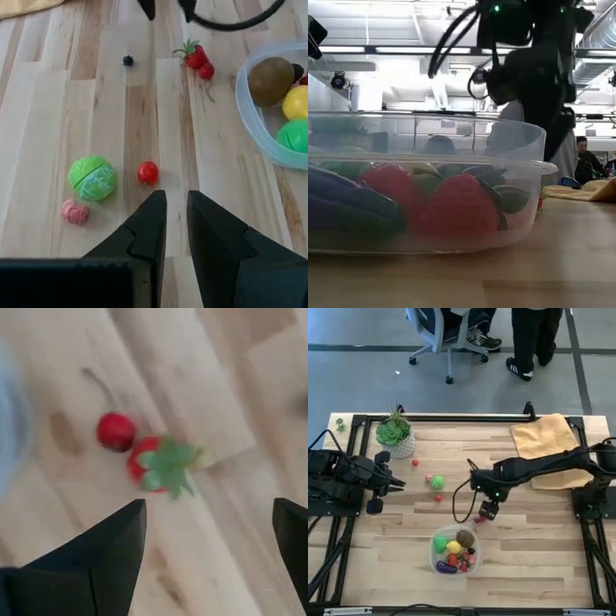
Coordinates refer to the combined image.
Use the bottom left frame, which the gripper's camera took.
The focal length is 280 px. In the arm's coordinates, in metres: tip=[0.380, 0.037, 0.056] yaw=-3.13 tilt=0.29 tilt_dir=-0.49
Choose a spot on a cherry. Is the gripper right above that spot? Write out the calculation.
Cherry: pixel (115, 430)
Where the gripper would land: (230, 473)
Gap right in the picture: about -0.062 m
Gap up in the picture: about 0.026 m
Picture right, in the arm's axes = (cos(yaw), sin(yaw)) = (cos(-3.13), sin(-3.13)) = (-1.000, -0.012)
Picture up, in the arm's axes = (-sin(yaw), cos(yaw)) = (0.012, -1.000)
Move = gap right * picture right + gap up * picture up = -0.062 * (-1.000, -0.012) + 0.026 * (0.012, -1.000) = (0.062, -0.025) m
Target = tip + move = (0.380, 0.037) + (0.062, -0.025) = (0.442, 0.012) m
Distance to move = sqrt(0.062^2 + (-0.025)^2) = 0.067 m
Lined up (within 0.02 m)? 0.067 >= 0.02, so no
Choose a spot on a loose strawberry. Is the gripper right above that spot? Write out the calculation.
Loose strawberry: pixel (156, 465)
Where the gripper would land: (230, 473)
Gap right in the picture: about -0.033 m
Gap up in the picture: about 0.010 m
Picture right, in the arm's axes = (cos(yaw), sin(yaw)) = (cos(-3.13), sin(-3.13)) = (-1.000, -0.012)
Picture up, in the arm's axes = (-sin(yaw), cos(yaw)) = (0.012, -1.000)
Move = gap right * picture right + gap up * picture up = -0.033 * (-1.000, -0.012) + 0.010 * (0.012, -1.000) = (0.033, -0.010) m
Target = tip + move = (0.380, 0.037) + (0.033, -0.010) = (0.413, 0.027) m
Distance to move = sqrt(0.033^2 + (-0.010)^2) = 0.034 m
Lined up (within 0.02 m)? 0.034 >= 0.02, so no
